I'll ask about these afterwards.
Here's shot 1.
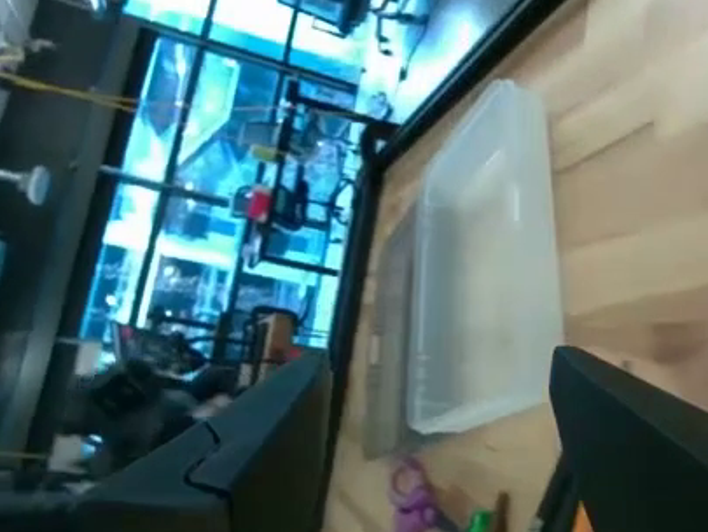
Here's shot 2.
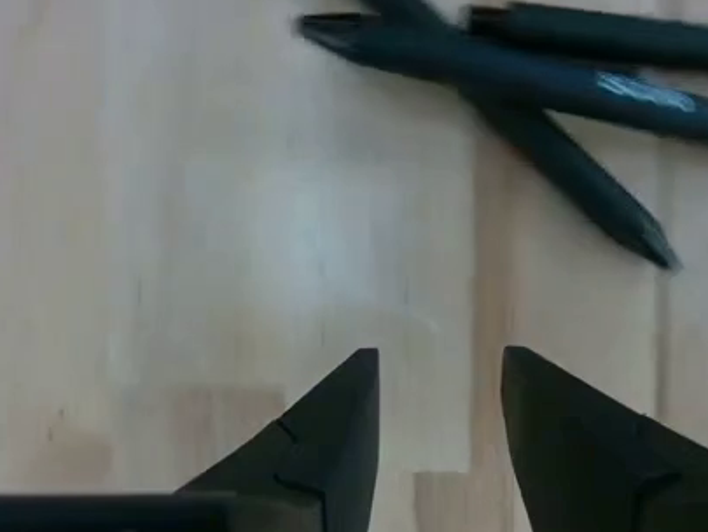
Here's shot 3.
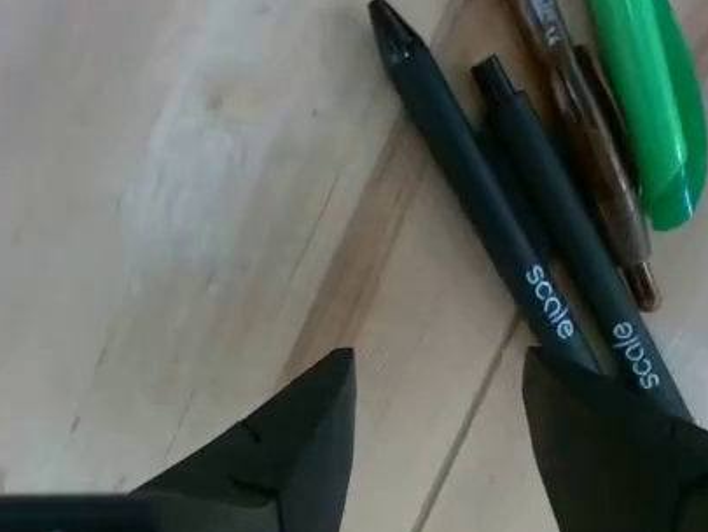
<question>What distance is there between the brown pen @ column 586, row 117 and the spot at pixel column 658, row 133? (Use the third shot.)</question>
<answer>The distance separating the brown pen @ column 586, row 117 and the spot at pixel column 658, row 133 is roughly 1.6 cm.</answer>
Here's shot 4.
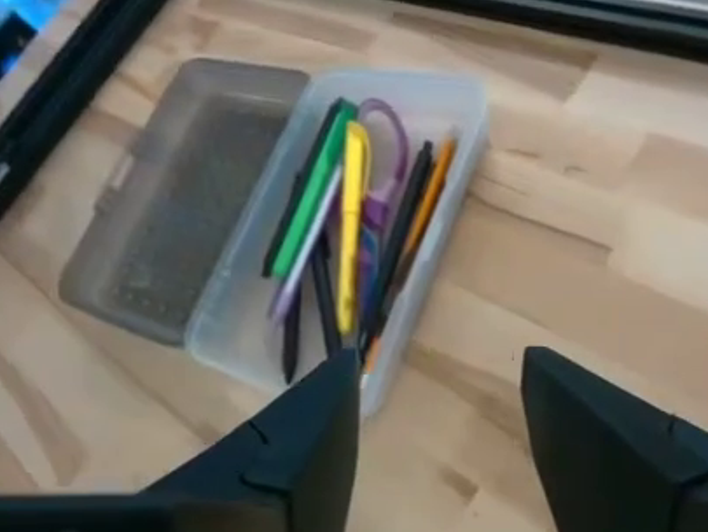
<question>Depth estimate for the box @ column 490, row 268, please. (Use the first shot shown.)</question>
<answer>The camera sees the box @ column 490, row 268 at a depth of 40.0 cm.</answer>
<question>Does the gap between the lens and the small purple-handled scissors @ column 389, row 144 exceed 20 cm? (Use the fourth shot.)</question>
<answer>yes</answer>
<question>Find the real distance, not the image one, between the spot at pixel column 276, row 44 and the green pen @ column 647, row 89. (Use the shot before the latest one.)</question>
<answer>Going straight from the spot at pixel column 276, row 44 to the green pen @ column 647, row 89 covers 7.9 cm.</answer>
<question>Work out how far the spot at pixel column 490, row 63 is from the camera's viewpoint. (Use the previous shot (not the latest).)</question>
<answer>The distance between the lens and the spot at pixel column 490, row 63 is 11.7 cm.</answer>
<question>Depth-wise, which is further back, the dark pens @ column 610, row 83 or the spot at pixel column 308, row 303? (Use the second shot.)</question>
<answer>When the dark pens @ column 610, row 83 and the spot at pixel column 308, row 303 are compared by camera distance, the farther is the spot at pixel column 308, row 303.</answer>
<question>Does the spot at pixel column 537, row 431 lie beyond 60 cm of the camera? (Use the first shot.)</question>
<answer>no</answer>
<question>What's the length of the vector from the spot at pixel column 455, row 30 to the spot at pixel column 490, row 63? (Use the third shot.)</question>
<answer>The vector from the spot at pixel column 455, row 30 to the spot at pixel column 490, row 63 has a length of 1.2 cm.</answer>
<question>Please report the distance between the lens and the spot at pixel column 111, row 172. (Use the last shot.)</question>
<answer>In camera coordinates, the spot at pixel column 111, row 172 has a depth of 53.0 cm.</answer>
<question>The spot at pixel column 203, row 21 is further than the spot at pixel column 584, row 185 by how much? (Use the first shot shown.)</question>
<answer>The range offset of the spot at pixel column 203, row 21 beyond the spot at pixel column 584, row 185 is 411.7 cm.</answer>
